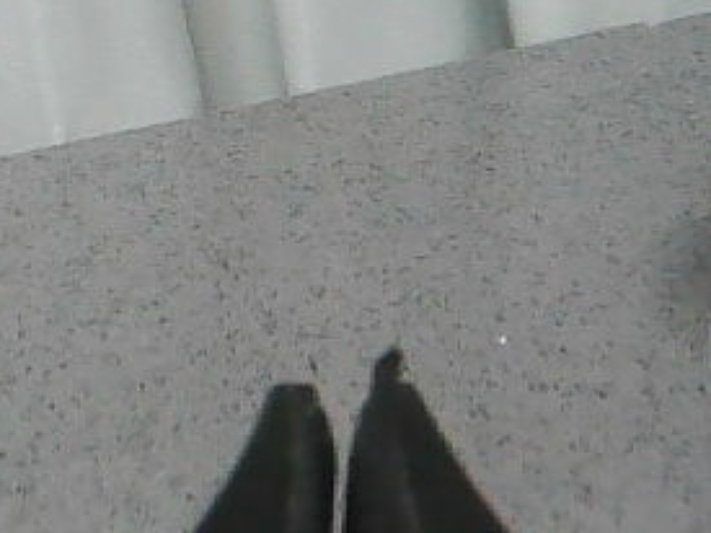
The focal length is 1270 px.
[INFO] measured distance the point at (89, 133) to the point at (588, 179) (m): 0.224
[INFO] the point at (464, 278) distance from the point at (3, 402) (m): 0.166
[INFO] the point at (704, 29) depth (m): 0.608
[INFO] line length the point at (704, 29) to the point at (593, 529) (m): 0.316
